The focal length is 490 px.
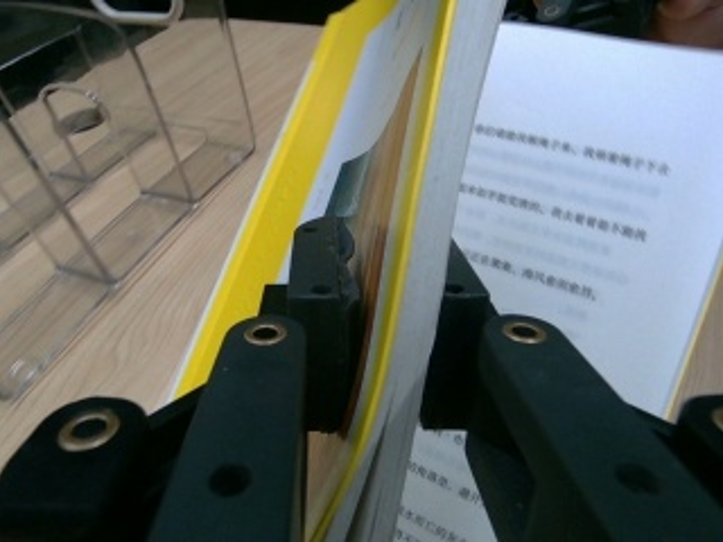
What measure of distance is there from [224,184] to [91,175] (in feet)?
0.370

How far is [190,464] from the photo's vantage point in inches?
2.02

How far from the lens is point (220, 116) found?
36.2cm

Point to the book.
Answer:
(577, 170)

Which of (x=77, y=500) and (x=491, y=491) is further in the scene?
(x=491, y=491)

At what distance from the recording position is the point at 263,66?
0.481m

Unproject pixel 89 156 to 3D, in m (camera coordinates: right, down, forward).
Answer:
(-0.221, -0.093, 0.384)

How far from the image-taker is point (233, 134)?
1.214ft

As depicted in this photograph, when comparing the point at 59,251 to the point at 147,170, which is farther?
the point at 147,170

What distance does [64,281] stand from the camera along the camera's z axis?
11.18 inches

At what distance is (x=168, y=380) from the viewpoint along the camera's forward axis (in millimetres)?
233

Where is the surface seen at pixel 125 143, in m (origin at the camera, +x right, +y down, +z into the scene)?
(-0.154, -0.083, 0.310)

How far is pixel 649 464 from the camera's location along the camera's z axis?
52 millimetres

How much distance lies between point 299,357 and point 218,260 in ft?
0.769

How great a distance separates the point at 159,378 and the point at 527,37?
21.3 cm

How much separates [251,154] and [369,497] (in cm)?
32.8

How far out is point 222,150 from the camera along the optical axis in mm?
373

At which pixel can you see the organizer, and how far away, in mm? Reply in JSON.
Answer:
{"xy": [25, 204], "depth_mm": 244}

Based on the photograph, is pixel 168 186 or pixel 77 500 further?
pixel 168 186
